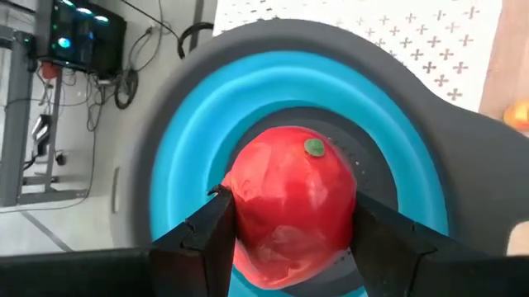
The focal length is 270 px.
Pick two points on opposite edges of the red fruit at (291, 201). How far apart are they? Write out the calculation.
Real size ≈ 5.4 cm
Edges: (281, 127), (303, 279)
Apparent size = sqrt((303 - 281)^2 + (279 - 127)^2) = 154 px
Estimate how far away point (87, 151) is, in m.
2.359
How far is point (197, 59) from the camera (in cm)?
15.8
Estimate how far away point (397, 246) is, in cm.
6.7
